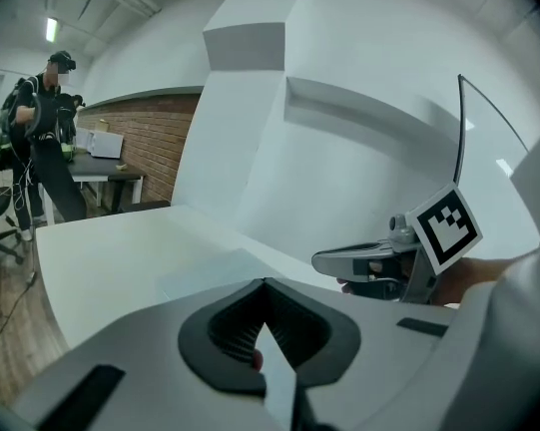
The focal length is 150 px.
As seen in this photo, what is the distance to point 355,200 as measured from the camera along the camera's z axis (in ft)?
2.21

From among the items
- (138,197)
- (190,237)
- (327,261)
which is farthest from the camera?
(138,197)

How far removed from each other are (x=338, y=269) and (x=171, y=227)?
1.725ft

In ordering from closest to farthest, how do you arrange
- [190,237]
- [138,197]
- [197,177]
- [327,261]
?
[327,261], [190,237], [197,177], [138,197]

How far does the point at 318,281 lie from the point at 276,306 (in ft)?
1.55

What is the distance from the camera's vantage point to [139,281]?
233 millimetres

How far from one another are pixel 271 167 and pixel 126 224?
26.48 inches

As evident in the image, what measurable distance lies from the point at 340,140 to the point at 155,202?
3.212ft

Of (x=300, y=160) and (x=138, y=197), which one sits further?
(x=138, y=197)

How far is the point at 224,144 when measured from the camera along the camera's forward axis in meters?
0.60

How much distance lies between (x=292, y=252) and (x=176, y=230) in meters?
0.58

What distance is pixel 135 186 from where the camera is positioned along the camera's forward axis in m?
1.00

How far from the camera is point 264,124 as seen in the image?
543mm

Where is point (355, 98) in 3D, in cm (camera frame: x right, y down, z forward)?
(37.4, -49.1, 49.2)

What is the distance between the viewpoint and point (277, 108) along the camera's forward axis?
571 mm

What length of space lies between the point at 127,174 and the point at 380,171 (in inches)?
63.80

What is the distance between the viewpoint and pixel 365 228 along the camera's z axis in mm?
683

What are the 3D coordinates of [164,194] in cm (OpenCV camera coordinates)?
(-82.2, -16.2, 100.7)

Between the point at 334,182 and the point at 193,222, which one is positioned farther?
the point at 334,182

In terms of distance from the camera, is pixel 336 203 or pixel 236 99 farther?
pixel 336 203

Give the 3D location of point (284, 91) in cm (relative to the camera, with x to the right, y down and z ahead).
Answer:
(7.6, -56.4, 56.1)

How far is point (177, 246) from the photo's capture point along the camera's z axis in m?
0.39

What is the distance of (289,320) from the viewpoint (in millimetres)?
80
